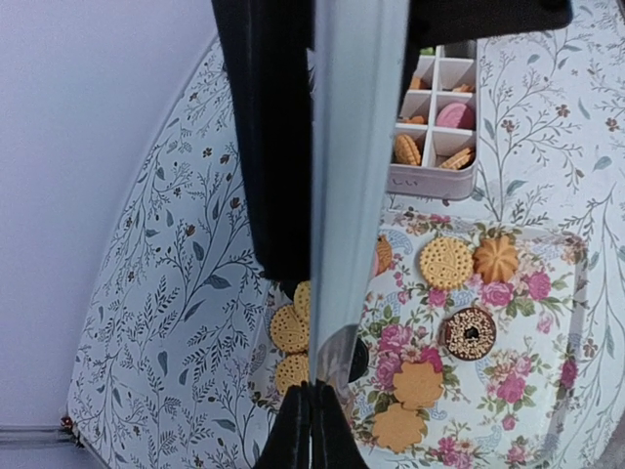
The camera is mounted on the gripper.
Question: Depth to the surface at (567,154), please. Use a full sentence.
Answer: From the viewpoint of this photo, the surface at (567,154) is 26.2 centimetres away.

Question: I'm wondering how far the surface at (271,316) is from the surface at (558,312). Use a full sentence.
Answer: The Euclidean distance from the surface at (558,312) to the surface at (271,316) measures 27.2 centimetres.

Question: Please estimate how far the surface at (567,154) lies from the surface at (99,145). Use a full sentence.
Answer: Measured in 3D, the distance from the surface at (567,154) to the surface at (99,145) is 63.1 centimetres.

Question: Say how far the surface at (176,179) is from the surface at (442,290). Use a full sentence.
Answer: The real-world distance between the surface at (176,179) and the surface at (442,290) is approximately 38.7 centimetres.

